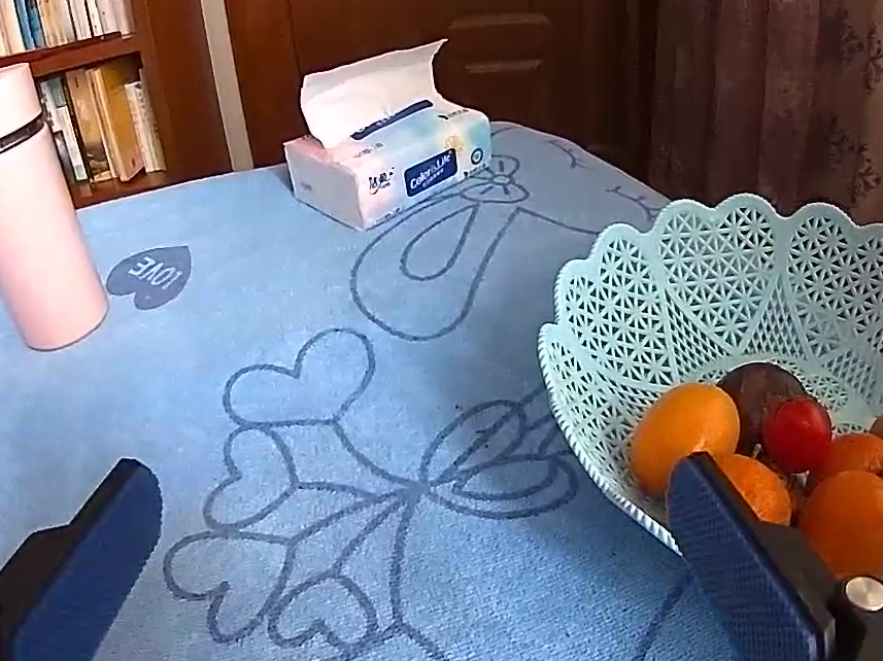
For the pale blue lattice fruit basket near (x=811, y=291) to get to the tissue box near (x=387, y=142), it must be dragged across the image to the left.
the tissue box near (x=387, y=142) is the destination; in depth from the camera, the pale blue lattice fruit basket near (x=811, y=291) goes farther
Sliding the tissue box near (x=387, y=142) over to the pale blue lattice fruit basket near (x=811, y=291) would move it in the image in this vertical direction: down.
